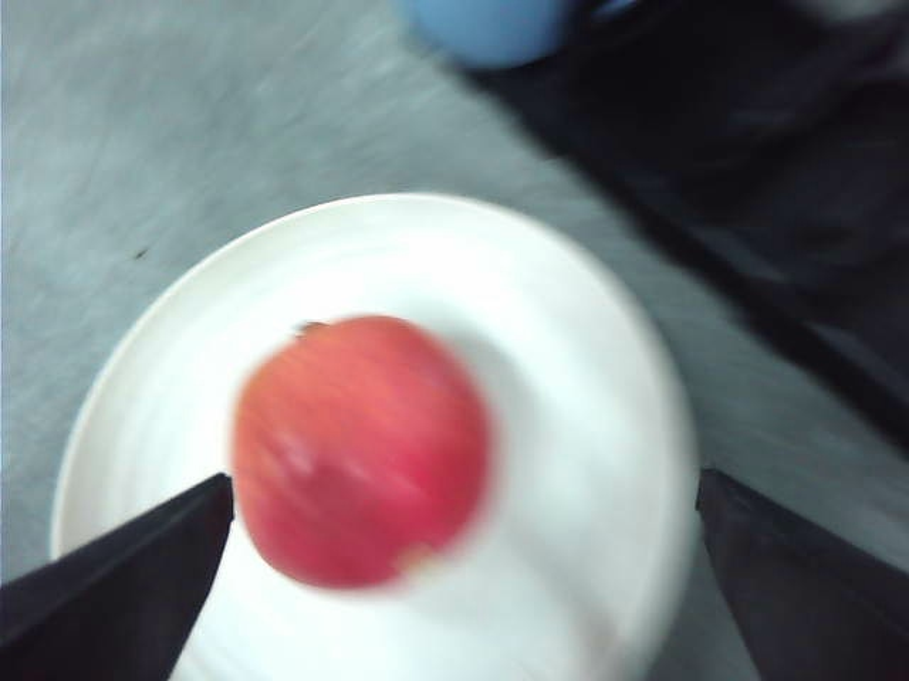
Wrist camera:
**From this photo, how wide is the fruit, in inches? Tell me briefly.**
The fruit is roughly 2.6 inches across.

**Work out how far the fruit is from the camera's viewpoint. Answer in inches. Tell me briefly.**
The fruit sits 6.1 inches from the camera.

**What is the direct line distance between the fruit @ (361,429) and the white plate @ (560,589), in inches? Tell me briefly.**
Between the fruit @ (361,429) and the white plate @ (560,589), the distance is 3.6 inches.

